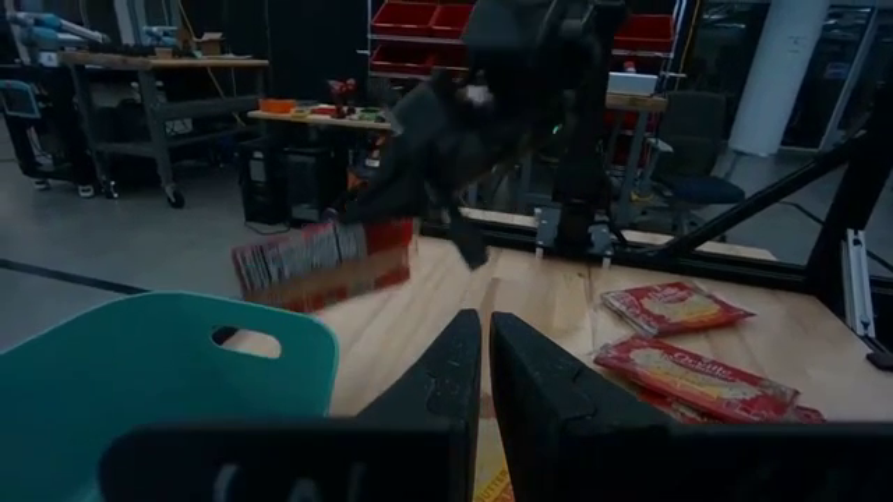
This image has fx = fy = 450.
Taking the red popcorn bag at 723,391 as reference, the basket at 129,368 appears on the left side in the photo.
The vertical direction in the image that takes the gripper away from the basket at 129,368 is up.
